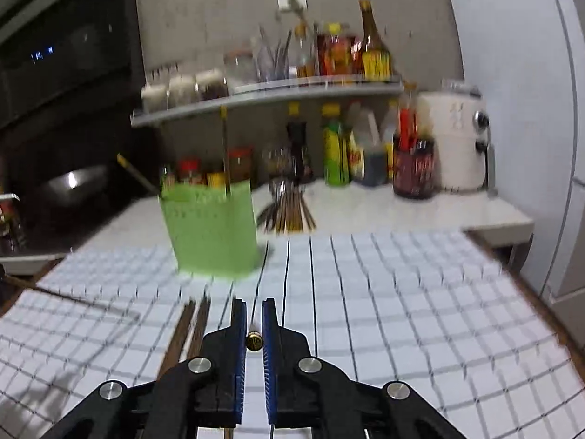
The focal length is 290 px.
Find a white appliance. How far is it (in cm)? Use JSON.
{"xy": [457, 118], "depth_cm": 55.0}
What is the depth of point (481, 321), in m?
0.262
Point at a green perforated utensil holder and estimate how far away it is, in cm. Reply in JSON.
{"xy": [208, 223], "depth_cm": 41.9}
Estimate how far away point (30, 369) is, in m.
0.281
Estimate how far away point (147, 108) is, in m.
0.770
